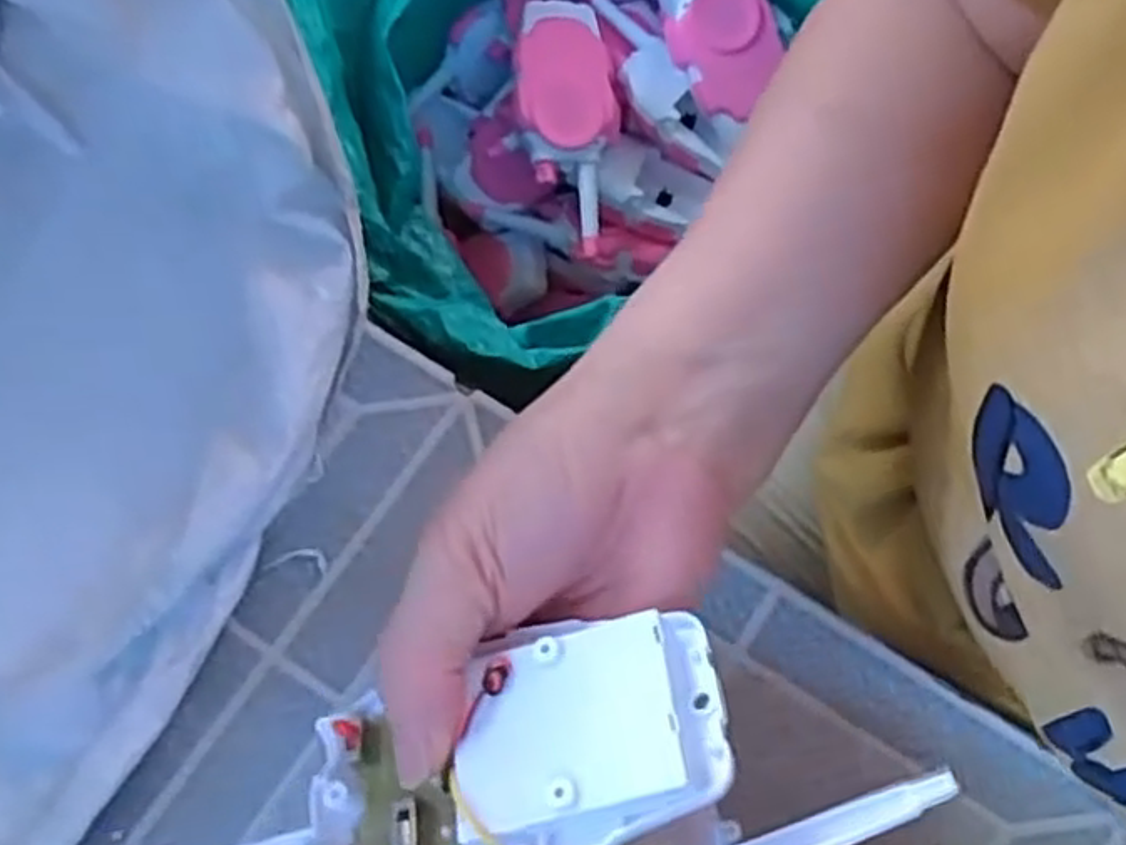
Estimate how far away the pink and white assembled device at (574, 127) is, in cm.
65.4
